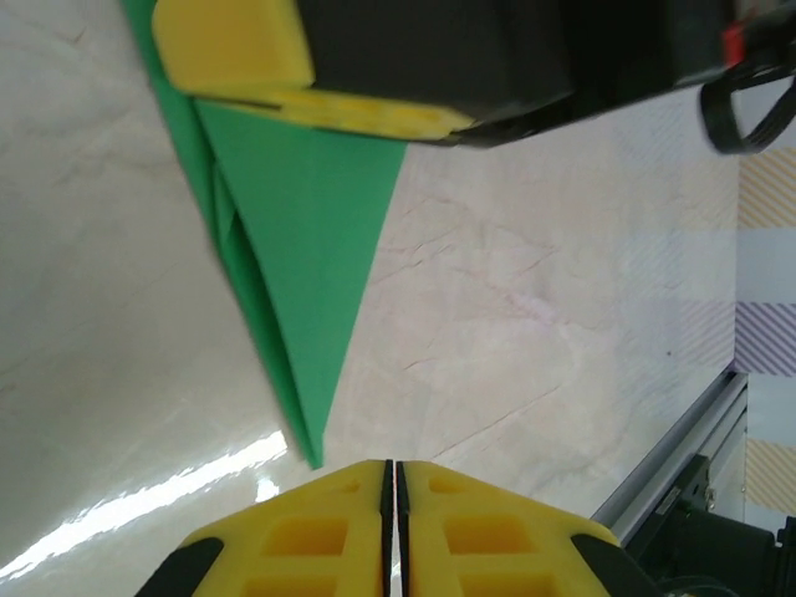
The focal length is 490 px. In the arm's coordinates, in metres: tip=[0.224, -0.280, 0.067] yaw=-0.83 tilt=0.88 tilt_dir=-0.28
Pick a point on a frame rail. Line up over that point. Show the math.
Frame rail: at (672, 460)
Where the gripper would land: (251, 428)
Error right in the picture ≈ 0.379 m
Error up in the picture ≈ -0.111 m
Picture right, in the arm's axes = (cos(yaw), sin(yaw)) = (cos(-0.83), sin(-0.83)) = (0.675, -0.738)
Picture up, in the arm's axes = (-sin(yaw), cos(yaw)) = (0.738, 0.675)
Move = error right · picture right + error up · picture up = 0.379 · (0.675, -0.738) + (-0.111) · (0.738, 0.675) = (0.174, -0.355) m
Goal = tip + move = (0.224, -0.280) + (0.174, -0.355) = (0.398, -0.635) m
Length of the move = √(0.174² + (-0.355)²) = 0.395 m
Lined up before the move (within 0.02 m)? 0.395 ≥ 0.02, so no
